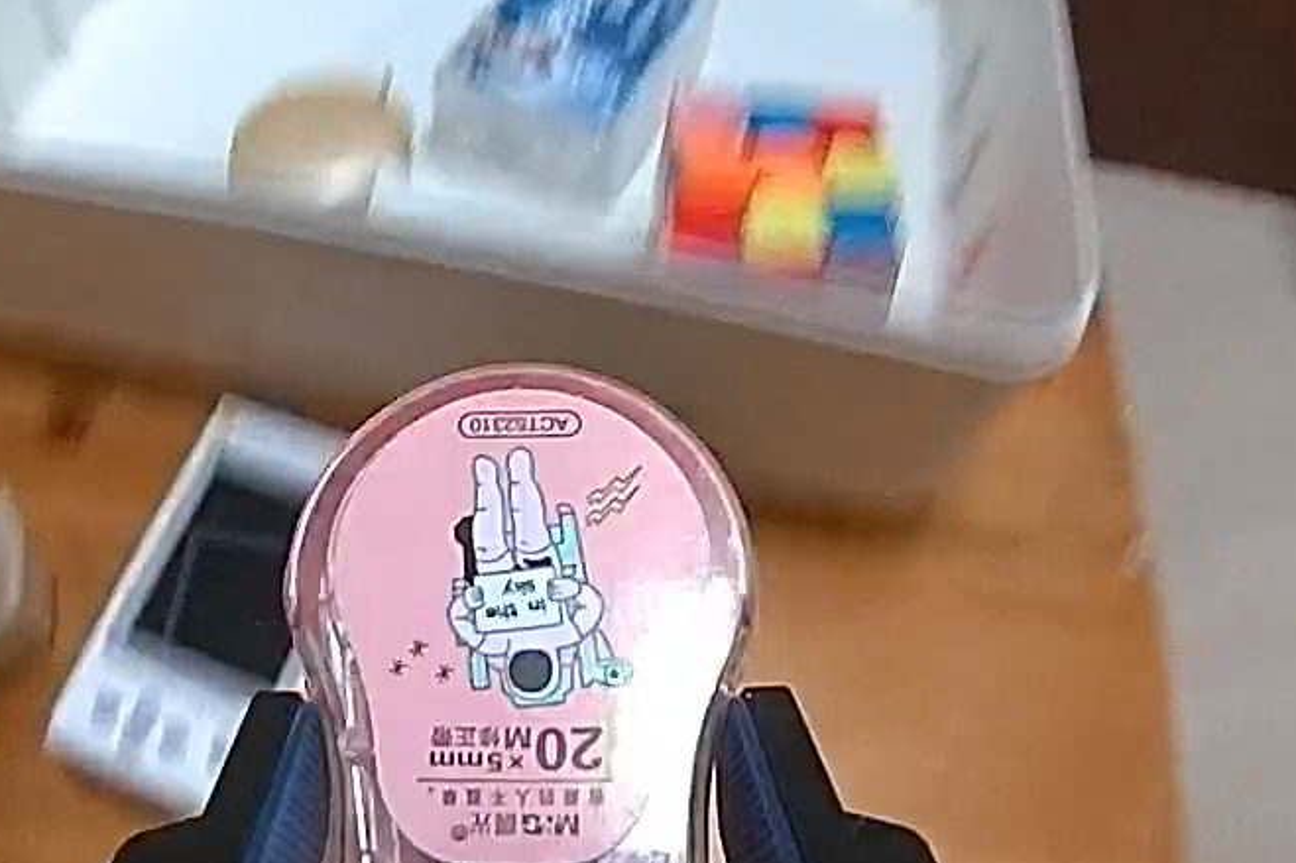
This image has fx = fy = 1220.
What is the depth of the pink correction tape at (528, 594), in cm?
11.0
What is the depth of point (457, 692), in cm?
10.7
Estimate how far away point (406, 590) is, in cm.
11.0
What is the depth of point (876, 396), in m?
0.24
